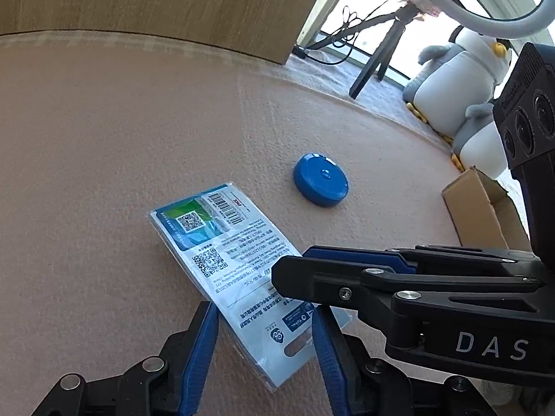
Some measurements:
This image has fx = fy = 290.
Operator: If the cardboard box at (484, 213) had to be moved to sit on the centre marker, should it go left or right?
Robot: left
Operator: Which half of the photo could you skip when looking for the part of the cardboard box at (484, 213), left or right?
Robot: left
